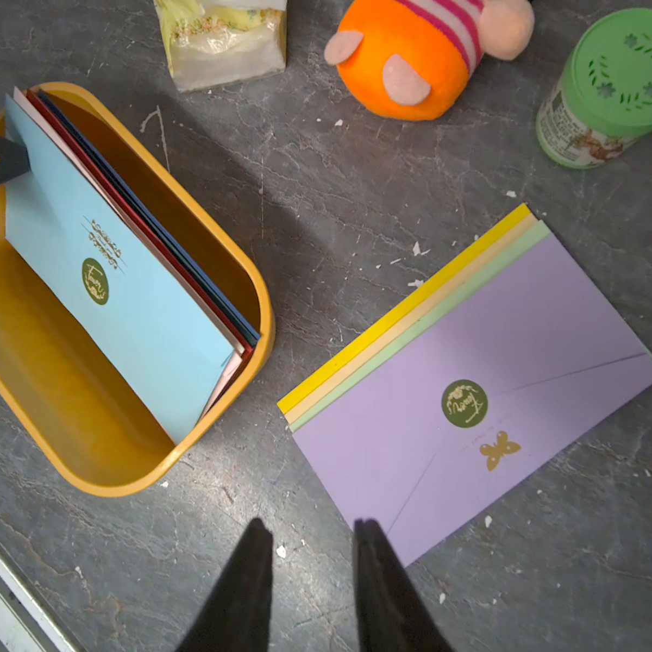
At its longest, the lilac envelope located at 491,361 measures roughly 22 cm.
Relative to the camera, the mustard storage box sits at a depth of 24 cm.
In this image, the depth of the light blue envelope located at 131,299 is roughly 23 cm.
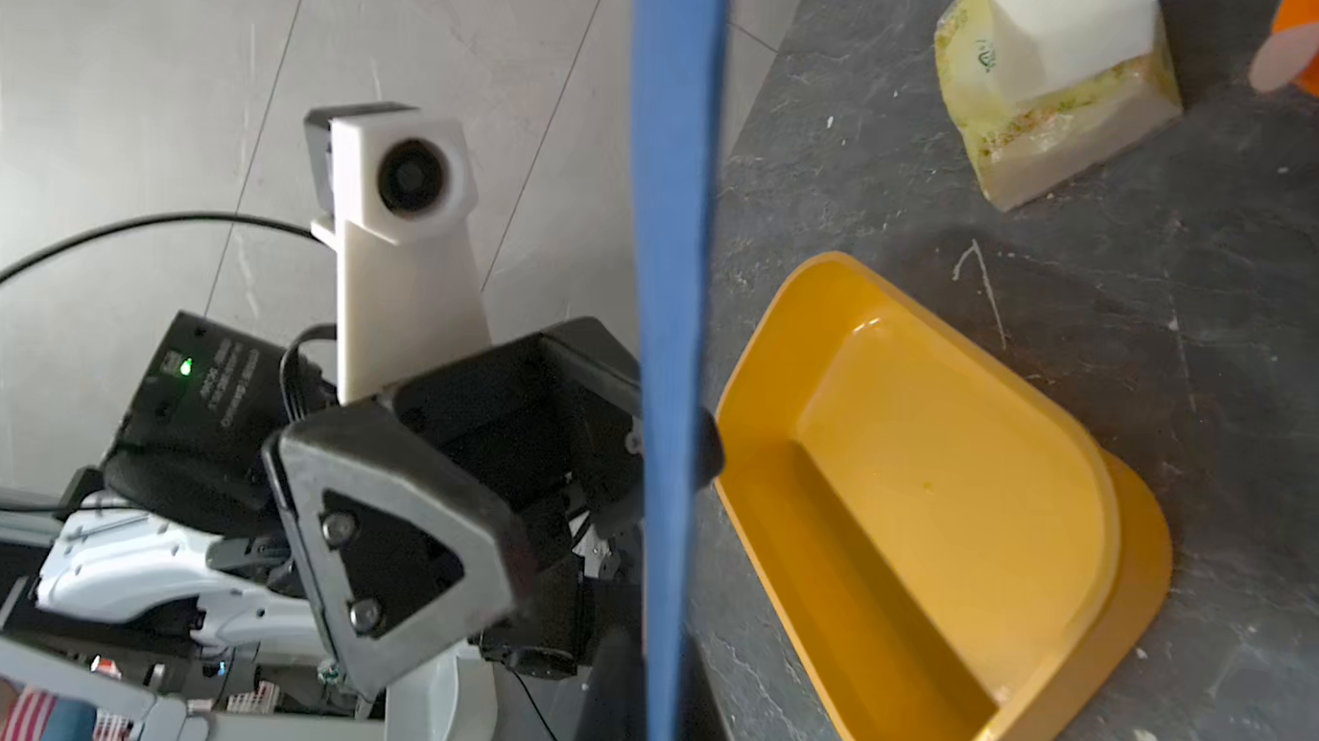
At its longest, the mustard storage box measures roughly 25 cm.
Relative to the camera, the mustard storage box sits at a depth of 36 cm.
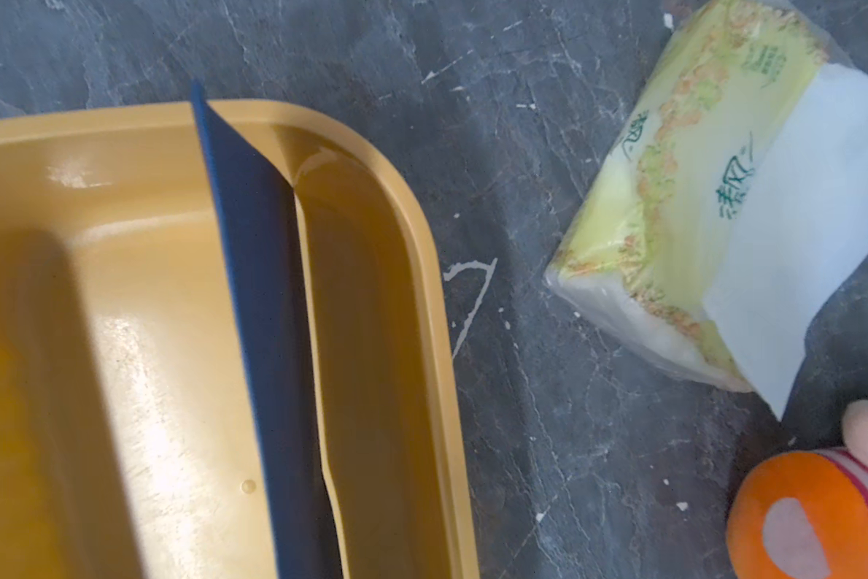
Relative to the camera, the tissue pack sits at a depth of 18 cm.
